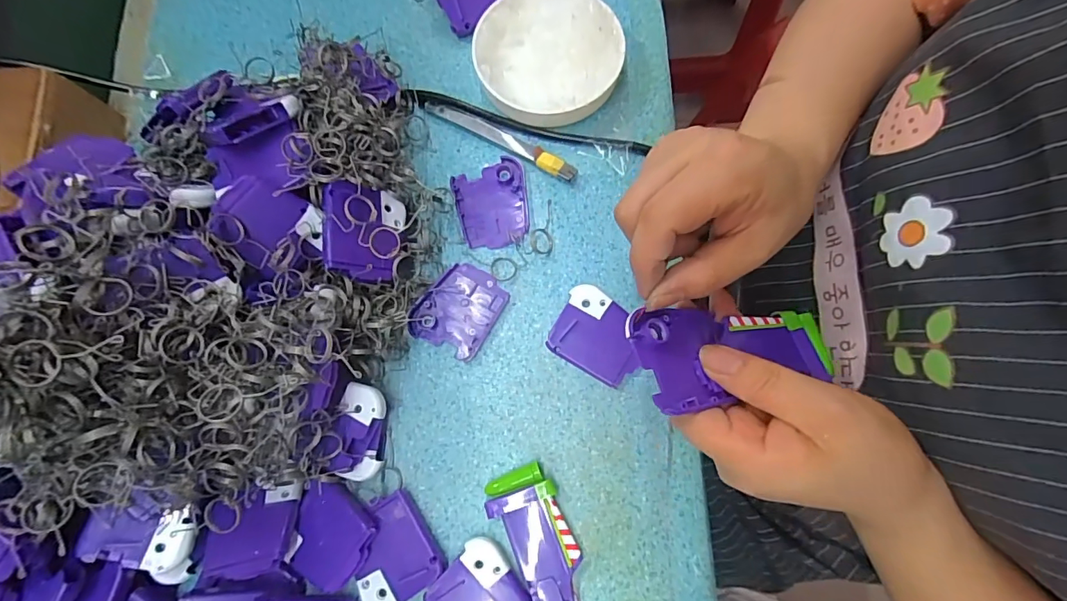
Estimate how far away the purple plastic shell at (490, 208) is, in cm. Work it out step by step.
Opposite edges: (502, 156), (502, 247)
True size across the line of sight ~ 6.6 cm
Apparent size = 247 - 156 = 91 px
Focal length ~ 470 px
Distance = focal length * true size / apparent size = 470 * 6.6 / 91 = 34.1 cm
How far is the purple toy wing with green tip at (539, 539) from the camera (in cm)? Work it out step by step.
Opposite edges: (508, 471), (573, 600)
True size across the line of sight ~ 9.0 cm
Apparent size = sqrt((573 - 508)**2 + (600 - 471)**2) = 144 px
Distance = focal length * true size / apparent size = 470 * 9.0 / 144 = 29.4 cm
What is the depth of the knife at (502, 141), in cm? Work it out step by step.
Opposite edges: (430, 104), (575, 179)
True size across the line of sight ~ 11.9 cm
Apparent size = sqrt((575 - 430)**2 + (179 - 104)**2) = 163 px
Distance = focal length * true size / apparent size = 470 * 11.9 / 163 = 34.3 cm
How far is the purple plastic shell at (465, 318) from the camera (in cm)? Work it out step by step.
Opposite edges: (482, 269), (436, 345)
True size across the line of sight ~ 6.1 cm
Apparent size = sqrt((482 - 436)**2 + (345 - 269)**2) = 89 px
Distance = focal length * true size / apparent size = 470 * 6.1 / 89 = 32.2 cm
